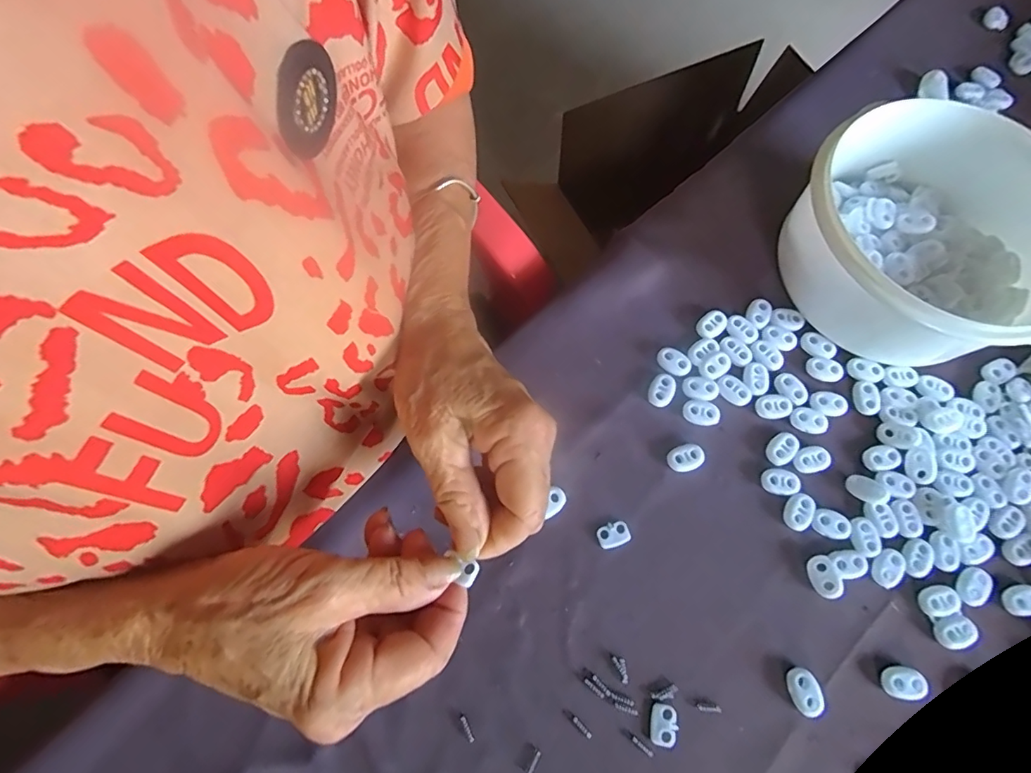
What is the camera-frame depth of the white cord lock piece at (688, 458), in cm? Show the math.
Edge pixels: (666, 458), (705, 458)
Actual size parallel to the image plane: about 2.4 cm
Size in the image = 705 - 666 = 39 px
Focal length: about 510 px
Distance = focal length * actual size / size in the image = 510 * 2.4 / 39 = 31.4 cm
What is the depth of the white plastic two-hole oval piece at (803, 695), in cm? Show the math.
Edge pixels: (794, 667), (815, 718)
Actual size parallel to the image plane: about 3.0 cm
Size in the image = sqrt((815 - 794)^2 + (718 - 667)^2) = 55 px
Distance = focal length * actual size / size in the image = 510 * 3.0 / 55 = 27.8 cm
